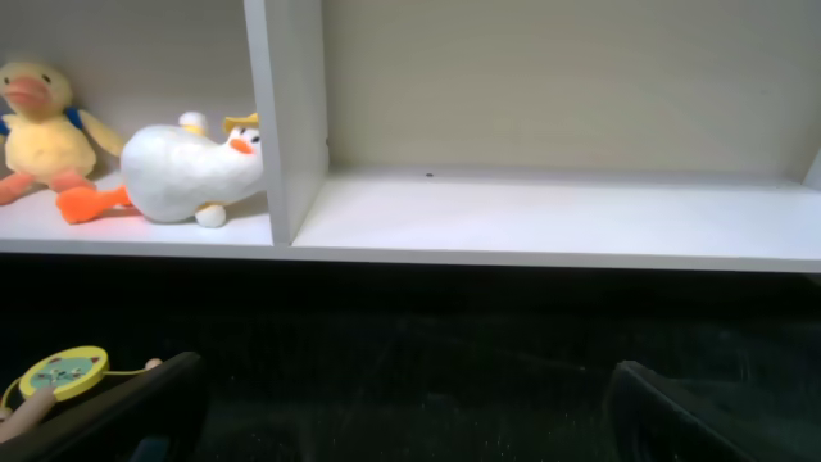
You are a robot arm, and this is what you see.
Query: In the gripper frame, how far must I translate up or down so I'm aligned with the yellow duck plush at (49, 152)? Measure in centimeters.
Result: Down by 3.7cm.
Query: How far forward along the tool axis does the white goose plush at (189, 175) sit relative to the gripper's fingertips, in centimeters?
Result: 22.5cm.
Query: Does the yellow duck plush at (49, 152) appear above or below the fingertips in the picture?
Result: Above.
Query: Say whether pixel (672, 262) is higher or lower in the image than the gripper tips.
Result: Higher.
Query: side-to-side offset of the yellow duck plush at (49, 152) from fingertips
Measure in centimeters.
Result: Left by 32.4cm.
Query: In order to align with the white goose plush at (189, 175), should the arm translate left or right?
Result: Left.
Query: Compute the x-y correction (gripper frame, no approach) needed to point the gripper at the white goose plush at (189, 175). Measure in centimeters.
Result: Left by 17.1cm; down by 3.7cm.
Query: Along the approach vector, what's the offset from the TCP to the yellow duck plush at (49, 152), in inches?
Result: 11.1in.
